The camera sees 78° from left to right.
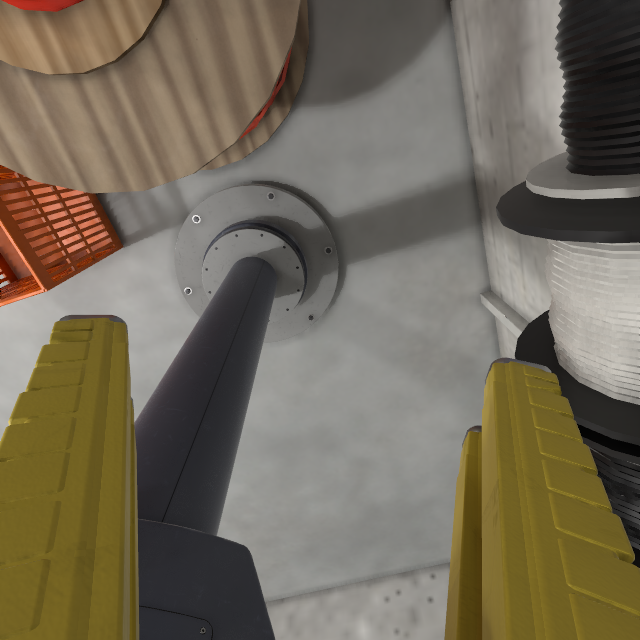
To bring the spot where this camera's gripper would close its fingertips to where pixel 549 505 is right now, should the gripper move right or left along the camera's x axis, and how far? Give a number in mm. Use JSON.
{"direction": "right", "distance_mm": 50}

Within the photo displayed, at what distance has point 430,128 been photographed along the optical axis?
3.885 feet

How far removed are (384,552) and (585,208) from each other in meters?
2.103

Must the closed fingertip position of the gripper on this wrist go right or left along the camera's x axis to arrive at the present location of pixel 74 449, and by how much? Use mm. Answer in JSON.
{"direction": "left", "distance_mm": 43}

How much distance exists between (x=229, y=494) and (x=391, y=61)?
1768mm

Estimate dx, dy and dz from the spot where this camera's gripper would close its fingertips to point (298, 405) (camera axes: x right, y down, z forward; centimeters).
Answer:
(-8.2, 31.9, 145.0)

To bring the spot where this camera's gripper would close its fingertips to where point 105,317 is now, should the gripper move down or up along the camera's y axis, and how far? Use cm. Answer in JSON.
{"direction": "up", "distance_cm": 2.6}

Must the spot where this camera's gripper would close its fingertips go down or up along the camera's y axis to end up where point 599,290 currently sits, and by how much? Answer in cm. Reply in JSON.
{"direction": "up", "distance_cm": 4.7}

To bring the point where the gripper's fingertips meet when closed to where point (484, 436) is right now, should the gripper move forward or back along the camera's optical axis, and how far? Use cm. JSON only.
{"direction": "back", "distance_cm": 3.2}

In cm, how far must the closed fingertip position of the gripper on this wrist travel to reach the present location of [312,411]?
150.5

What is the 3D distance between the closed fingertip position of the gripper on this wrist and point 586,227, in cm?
22.0

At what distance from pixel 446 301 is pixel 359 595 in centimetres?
159.6

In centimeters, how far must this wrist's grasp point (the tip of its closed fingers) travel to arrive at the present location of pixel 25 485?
9.0

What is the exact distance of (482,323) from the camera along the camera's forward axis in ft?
4.780

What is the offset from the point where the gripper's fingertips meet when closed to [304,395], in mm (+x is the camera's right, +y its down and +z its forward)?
(-57, 275, 1431)

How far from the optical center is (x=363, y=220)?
1294 mm

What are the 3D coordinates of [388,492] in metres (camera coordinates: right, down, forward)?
(0.312, 0.785, 1.805)

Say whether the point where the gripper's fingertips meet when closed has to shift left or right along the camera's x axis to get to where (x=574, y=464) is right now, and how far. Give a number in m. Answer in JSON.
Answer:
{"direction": "right", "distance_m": 0.063}

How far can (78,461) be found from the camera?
7.4cm

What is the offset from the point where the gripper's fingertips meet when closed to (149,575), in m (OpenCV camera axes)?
(-0.126, 0.171, 0.159)
